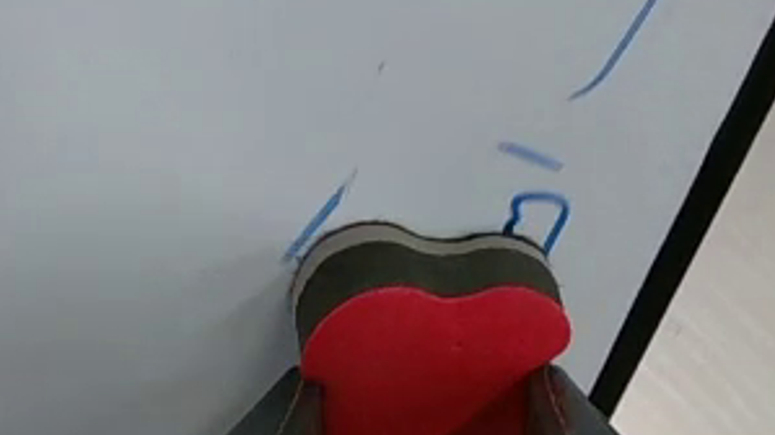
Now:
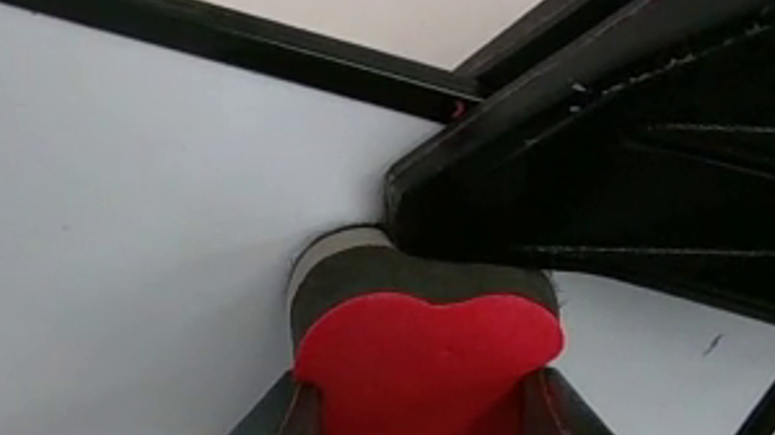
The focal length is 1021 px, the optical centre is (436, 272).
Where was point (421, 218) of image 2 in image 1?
moved
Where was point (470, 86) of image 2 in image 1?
moved
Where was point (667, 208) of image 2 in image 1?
moved
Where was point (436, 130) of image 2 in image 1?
moved
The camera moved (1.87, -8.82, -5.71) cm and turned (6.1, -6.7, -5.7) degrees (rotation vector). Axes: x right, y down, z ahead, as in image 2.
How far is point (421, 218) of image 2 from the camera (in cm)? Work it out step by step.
In image 1: it moved, so can't triangulate
Depth by eye ~ 13.3 cm
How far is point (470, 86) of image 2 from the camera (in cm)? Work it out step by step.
In image 1: it moved, so can't triangulate
Depth by eye ~ 13.2 cm
